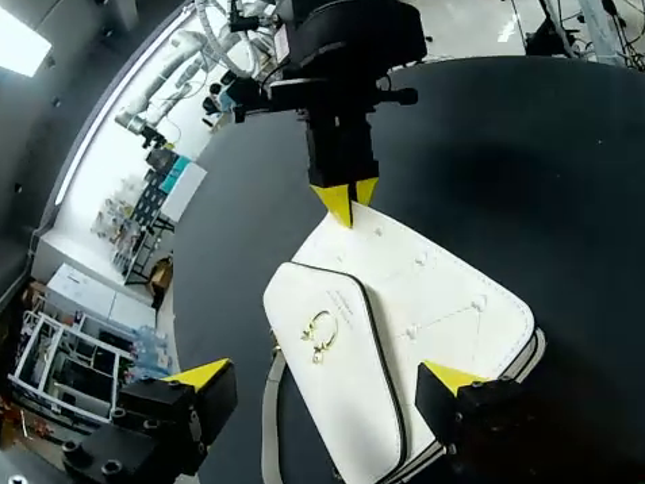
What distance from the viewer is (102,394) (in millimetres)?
2280

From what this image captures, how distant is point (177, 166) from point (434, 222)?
2333mm

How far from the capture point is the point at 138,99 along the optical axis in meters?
1.127

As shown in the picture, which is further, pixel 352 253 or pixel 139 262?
pixel 139 262

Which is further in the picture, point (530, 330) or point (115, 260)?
point (115, 260)

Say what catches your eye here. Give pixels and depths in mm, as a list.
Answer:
- bag (352, 352): 159 mm
- gold clasp (321, 334): 185 mm

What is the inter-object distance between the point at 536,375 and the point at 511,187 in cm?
14.3

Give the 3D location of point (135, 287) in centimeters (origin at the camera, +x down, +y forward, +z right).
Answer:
(81.8, 474.7, -369.4)

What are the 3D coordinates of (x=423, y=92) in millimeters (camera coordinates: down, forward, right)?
(-209, 340, 138)

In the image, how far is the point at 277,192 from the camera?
51.2 cm

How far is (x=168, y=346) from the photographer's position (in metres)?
3.254

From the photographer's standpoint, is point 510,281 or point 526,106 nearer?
point 510,281

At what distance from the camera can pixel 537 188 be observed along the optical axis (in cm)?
17.2

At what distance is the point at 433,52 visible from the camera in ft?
7.243

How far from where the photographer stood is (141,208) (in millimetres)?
4679

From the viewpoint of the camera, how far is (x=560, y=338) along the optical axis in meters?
0.118

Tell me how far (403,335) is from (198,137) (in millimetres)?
5837

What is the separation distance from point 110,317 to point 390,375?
4948 mm
